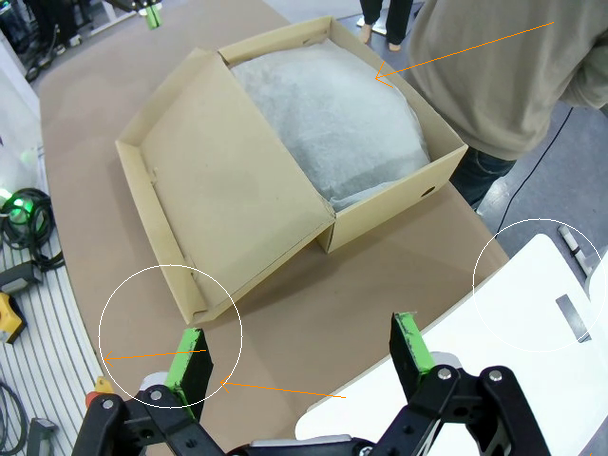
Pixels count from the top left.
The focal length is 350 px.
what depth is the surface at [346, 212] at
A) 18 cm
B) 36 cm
B
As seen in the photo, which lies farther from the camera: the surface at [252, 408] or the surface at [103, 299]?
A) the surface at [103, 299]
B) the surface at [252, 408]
A
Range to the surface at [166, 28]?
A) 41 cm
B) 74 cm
B
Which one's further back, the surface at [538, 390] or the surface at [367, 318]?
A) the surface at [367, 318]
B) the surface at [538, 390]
A
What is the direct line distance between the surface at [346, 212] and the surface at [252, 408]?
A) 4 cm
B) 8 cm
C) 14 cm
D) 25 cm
D
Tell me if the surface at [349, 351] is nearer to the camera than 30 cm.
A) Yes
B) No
B
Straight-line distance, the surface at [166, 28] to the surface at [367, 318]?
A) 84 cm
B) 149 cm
A
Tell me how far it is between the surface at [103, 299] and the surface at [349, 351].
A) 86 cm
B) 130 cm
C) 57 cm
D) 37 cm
D
